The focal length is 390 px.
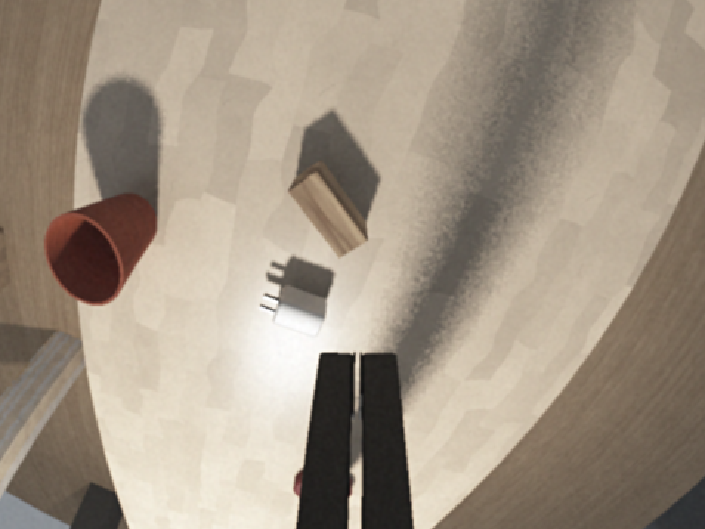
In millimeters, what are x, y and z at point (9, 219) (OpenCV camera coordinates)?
(-1501, -206, 1226)

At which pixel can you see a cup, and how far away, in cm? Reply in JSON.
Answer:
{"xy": [92, 253], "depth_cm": 30.6}

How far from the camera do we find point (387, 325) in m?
0.39

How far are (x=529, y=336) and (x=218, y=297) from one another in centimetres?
33.8

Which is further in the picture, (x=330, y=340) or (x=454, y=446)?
(x=454, y=446)

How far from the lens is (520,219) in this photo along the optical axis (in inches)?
13.26

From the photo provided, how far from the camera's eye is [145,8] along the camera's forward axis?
24.8cm

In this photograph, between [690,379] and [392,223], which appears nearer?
[392,223]

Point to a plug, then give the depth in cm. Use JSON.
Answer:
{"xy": [297, 311], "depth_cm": 34.0}

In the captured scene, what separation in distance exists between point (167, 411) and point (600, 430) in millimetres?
2329

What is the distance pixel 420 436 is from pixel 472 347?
0.518ft

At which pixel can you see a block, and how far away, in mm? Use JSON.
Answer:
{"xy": [328, 209], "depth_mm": 290}

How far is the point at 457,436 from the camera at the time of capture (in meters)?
0.47

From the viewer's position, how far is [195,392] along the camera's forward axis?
1.439 ft

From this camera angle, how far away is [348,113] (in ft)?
0.97

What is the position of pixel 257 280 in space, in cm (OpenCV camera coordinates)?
(-9.1, 1.5, 36.6)

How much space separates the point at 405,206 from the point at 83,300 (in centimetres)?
29.1

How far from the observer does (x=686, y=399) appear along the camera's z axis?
177.0 centimetres

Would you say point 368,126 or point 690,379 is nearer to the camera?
point 368,126

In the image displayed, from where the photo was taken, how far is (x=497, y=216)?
1.102ft
